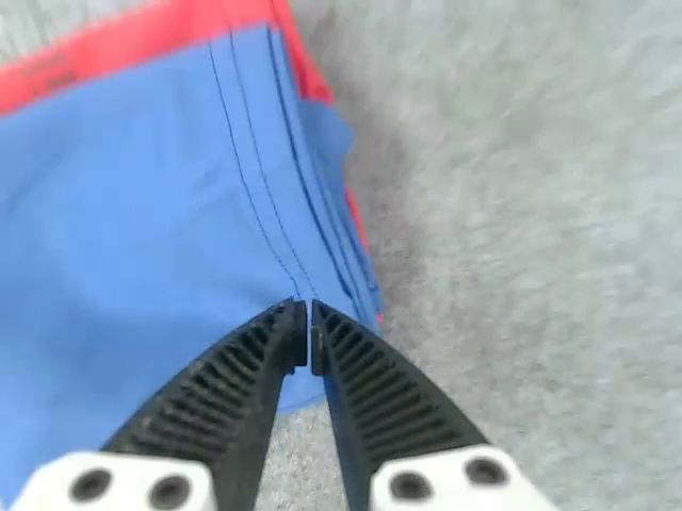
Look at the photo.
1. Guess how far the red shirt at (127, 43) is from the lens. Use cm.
17.4 cm.
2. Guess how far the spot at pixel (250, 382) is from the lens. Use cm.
10.1 cm.
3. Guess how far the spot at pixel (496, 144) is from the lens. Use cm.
21.0 cm.
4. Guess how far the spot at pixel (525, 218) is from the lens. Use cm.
21.6 cm.
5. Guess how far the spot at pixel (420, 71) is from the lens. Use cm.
20.3 cm.
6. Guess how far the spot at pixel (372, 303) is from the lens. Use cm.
17.8 cm.
